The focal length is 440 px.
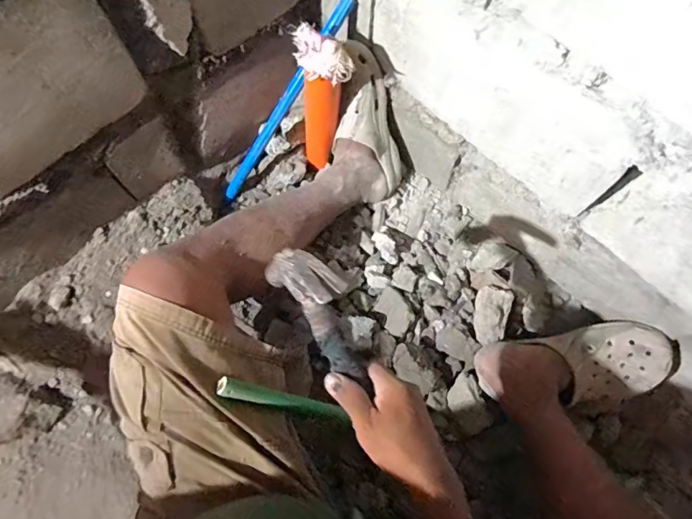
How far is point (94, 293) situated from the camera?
705 mm

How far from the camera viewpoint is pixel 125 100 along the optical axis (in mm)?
577

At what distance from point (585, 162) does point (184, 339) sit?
0.529 metres

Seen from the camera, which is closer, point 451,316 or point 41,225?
point 41,225

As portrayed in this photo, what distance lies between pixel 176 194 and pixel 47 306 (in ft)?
0.858

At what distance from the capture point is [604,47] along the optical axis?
43.7cm

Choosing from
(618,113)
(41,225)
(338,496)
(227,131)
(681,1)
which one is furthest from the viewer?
(227,131)

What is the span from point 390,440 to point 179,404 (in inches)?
10.02

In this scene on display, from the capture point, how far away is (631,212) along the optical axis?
540mm

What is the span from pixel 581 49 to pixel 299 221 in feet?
1.368

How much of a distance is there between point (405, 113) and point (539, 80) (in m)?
0.279

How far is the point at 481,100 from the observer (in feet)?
1.965

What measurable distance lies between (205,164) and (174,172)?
0.206 feet

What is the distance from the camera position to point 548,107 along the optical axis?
0.523 m

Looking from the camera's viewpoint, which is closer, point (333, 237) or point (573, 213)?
point (573, 213)

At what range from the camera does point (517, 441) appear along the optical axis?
687mm

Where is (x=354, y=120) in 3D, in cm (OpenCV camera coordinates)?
(1.4, -22.9, 72.7)

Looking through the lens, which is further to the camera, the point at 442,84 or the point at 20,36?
the point at 442,84

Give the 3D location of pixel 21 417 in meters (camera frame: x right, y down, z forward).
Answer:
(-0.497, 0.242, 0.670)

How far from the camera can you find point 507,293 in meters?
0.751

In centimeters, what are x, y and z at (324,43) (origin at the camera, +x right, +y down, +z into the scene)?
(-3.0, -29.3, 59.8)

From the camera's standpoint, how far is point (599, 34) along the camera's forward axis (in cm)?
43.1

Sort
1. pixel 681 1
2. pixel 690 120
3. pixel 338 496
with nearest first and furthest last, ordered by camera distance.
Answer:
1. pixel 681 1
2. pixel 690 120
3. pixel 338 496
